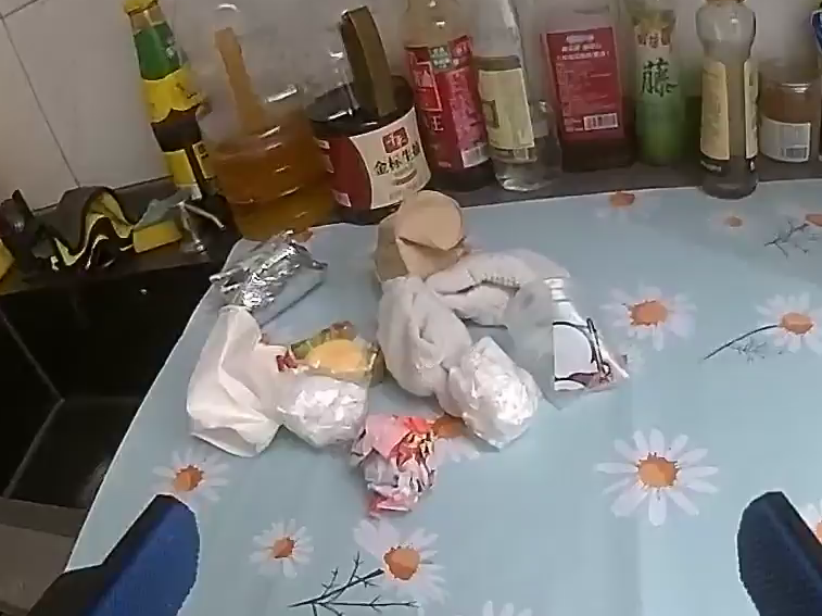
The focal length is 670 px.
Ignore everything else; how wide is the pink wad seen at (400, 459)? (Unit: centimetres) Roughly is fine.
4cm, roughly.
